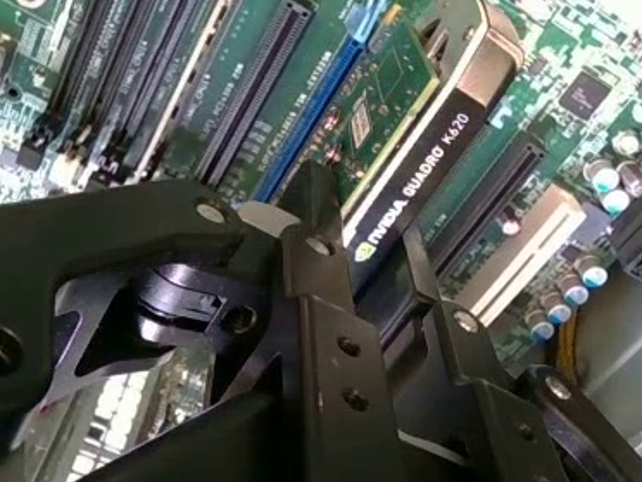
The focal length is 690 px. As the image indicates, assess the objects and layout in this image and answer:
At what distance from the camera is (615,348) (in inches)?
8.90

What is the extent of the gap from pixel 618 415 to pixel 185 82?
0.17 m

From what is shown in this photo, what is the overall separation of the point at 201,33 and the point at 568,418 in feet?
0.46

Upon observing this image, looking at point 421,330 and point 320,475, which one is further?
point 421,330

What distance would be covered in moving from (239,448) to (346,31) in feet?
0.48

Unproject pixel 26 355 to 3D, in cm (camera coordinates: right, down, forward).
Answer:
(-2.9, 1.1, 6.8)

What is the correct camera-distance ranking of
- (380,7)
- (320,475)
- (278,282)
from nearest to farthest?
1. (320,475)
2. (278,282)
3. (380,7)

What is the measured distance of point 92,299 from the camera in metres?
0.09

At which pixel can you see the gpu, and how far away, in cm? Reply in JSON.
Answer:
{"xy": [425, 161], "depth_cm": 13.1}

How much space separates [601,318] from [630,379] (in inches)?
1.09

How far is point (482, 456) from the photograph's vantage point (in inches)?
3.43

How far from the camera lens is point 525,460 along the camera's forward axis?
0.285 ft

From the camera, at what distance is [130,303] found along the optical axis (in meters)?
0.10

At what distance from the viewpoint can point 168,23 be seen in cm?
19.1

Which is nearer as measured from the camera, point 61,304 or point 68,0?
point 61,304

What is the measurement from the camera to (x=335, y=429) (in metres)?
0.07

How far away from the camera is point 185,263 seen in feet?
0.34

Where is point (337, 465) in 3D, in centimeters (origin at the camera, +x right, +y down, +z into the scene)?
(0.2, 2.3, 7.0)
